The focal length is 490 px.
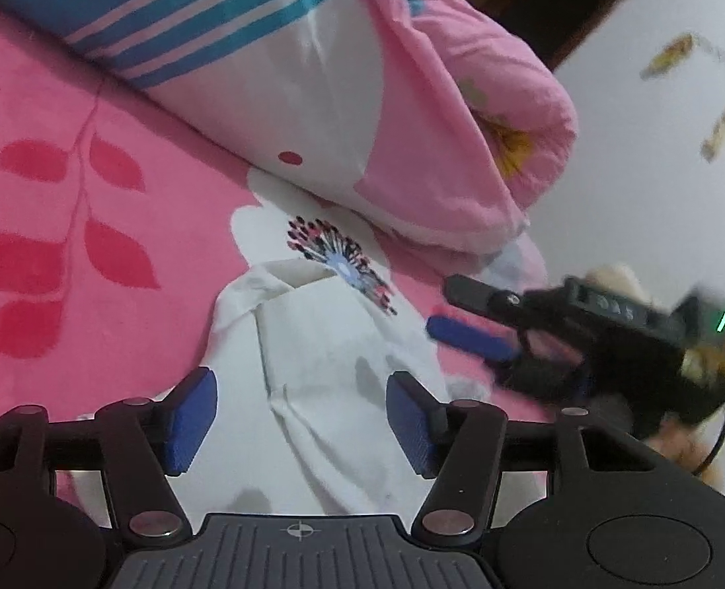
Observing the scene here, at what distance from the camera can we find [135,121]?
33.4cm

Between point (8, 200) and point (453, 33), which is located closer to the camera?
point (8, 200)

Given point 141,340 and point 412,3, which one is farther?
point 412,3

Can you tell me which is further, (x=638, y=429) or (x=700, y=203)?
(x=700, y=203)

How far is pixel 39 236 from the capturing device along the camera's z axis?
7.83 inches

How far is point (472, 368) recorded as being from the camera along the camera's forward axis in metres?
0.517

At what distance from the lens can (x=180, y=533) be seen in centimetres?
6.0

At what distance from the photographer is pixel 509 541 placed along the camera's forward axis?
6.0 centimetres

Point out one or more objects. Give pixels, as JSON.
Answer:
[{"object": "white garment", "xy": [334, 358]}]

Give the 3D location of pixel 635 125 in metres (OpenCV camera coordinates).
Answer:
(1.050, -0.609, 1.590)

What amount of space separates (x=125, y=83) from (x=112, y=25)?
0.066 metres

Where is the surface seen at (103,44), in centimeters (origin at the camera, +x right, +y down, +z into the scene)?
(-19.2, -18.9, 30.3)

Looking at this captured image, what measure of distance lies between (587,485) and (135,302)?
217 millimetres

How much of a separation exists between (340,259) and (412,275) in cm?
14.5

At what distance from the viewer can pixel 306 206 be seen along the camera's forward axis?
47.5cm

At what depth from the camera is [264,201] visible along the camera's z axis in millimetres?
414

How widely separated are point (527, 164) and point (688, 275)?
42.76 inches

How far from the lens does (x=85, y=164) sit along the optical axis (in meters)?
0.262
